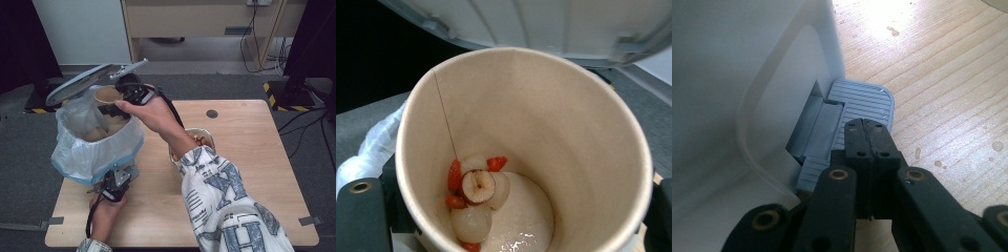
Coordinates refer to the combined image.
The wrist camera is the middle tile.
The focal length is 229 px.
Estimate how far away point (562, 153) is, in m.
0.126
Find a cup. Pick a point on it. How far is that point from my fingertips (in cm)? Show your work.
Where the fingertips would meet: at (504, 143), depth ≈ 11.2 cm
Cup: at (558, 121), depth ≈ 11.7 cm
Forward = object depth − fingertip depth = 11.7 − 11.2 = 0.5 cm
Right of the fingertips ≈ 2.8 cm
Down from the fingertips ≈ -1.1 cm
Distance = √(forward² + right² + down²) = √(0.5² + 2.8² + (-1.1)²) = 3.0 cm
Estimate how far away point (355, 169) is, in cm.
16.6
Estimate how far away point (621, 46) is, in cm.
15.0
